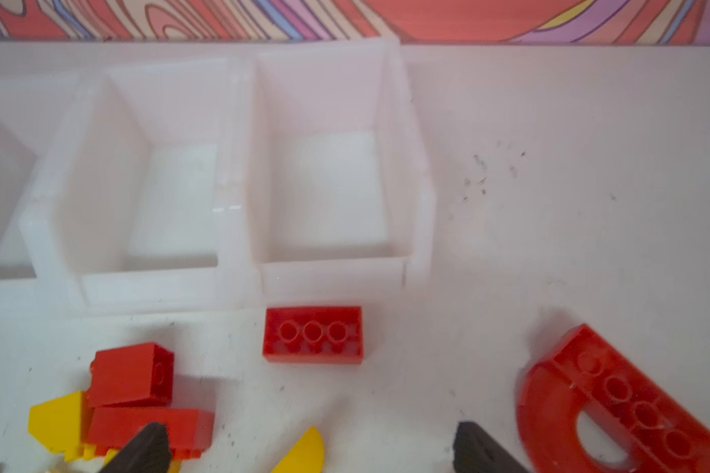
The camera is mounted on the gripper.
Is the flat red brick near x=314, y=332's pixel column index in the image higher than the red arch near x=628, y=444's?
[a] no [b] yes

[a]

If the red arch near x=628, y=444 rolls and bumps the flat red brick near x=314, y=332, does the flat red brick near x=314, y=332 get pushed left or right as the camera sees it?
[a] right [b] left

[b]

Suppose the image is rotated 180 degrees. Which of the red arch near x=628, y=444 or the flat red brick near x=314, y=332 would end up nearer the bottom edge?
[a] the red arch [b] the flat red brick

[b]

